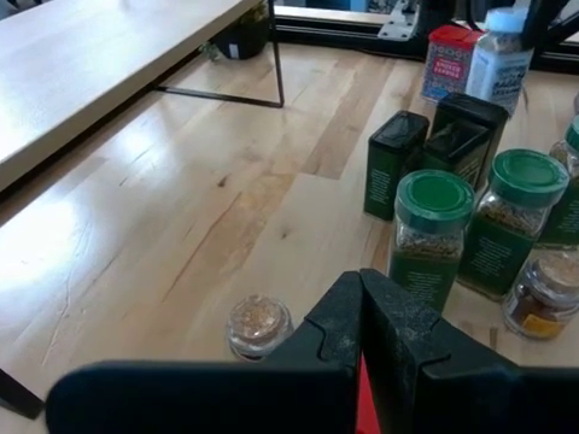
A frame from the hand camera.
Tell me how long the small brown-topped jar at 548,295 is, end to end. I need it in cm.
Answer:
7 cm.
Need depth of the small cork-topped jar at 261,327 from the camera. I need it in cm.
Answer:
22 cm.
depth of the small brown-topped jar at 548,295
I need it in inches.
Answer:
10 in.
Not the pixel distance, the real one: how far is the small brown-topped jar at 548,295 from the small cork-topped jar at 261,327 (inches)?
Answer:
7 in.
